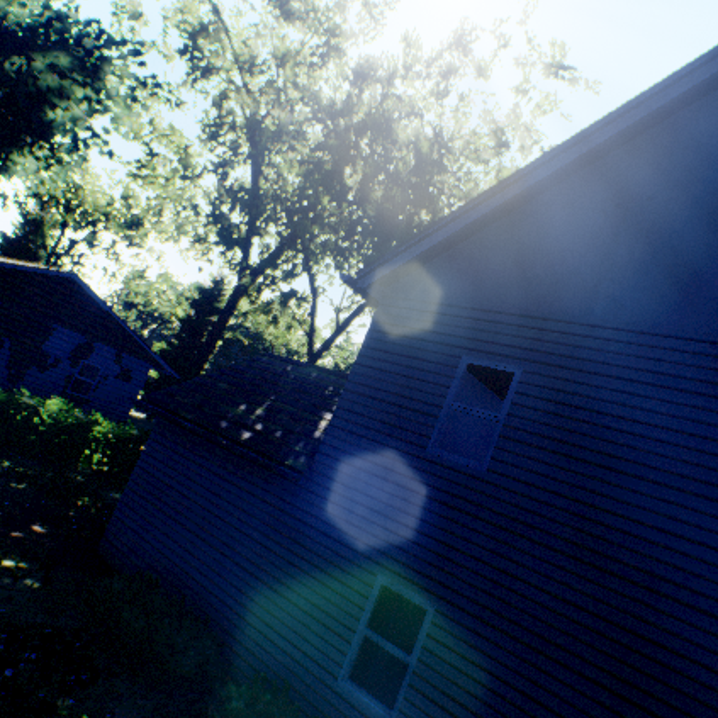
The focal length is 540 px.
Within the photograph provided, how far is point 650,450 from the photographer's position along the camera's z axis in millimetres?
6257

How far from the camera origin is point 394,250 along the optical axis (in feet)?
30.5

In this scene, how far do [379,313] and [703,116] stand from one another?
222 inches

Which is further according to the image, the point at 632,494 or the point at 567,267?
the point at 567,267

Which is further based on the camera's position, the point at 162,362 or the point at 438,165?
the point at 162,362

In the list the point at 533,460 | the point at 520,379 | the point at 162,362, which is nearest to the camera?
the point at 533,460

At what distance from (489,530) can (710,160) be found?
5.83 m

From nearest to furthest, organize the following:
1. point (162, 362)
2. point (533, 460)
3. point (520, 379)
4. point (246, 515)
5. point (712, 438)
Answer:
point (712, 438) → point (533, 460) → point (520, 379) → point (246, 515) → point (162, 362)

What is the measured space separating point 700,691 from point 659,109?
7.23m

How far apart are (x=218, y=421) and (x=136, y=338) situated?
1650cm

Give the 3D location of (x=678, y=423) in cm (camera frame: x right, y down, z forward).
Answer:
(380, 78, 620)

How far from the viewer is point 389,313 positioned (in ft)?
31.6

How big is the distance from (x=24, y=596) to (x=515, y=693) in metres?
7.69

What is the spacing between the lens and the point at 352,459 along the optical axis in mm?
8888

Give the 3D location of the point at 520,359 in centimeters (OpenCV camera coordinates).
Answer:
(236, 2, 777)

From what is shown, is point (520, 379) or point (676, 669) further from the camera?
point (520, 379)

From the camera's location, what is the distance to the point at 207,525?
33.9 ft

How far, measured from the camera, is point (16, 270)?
2252cm

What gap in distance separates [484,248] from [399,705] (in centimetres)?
684

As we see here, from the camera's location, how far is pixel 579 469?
6.67m

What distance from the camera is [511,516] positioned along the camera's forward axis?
695 cm

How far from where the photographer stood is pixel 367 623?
25.0 feet

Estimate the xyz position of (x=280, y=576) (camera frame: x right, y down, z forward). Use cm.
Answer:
(-126, 358, 883)
